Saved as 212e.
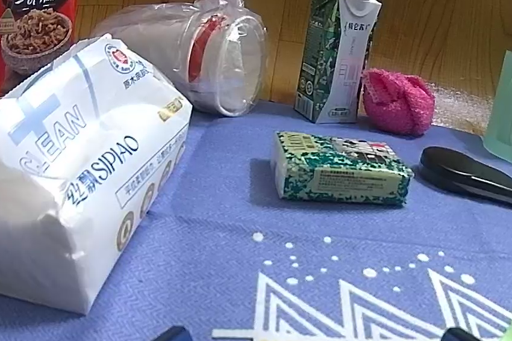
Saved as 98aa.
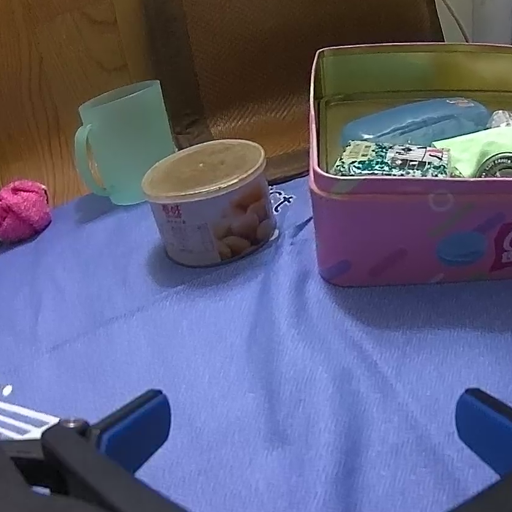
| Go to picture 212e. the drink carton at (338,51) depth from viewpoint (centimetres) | 35.7 |
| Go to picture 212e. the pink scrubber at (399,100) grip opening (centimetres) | 6.7 |
